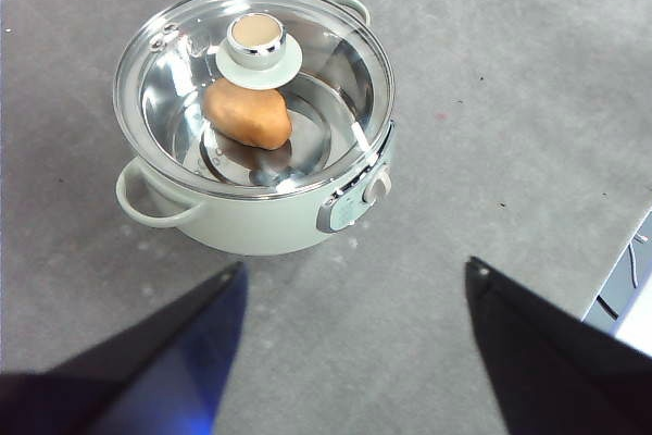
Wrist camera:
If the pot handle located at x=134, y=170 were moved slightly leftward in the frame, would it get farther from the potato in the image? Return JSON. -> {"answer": "yes"}
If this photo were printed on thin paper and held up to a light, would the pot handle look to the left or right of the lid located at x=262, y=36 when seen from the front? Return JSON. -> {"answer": "left"}
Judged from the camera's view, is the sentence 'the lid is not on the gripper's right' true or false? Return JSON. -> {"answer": "true"}
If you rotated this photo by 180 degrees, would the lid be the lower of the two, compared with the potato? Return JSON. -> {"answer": "yes"}
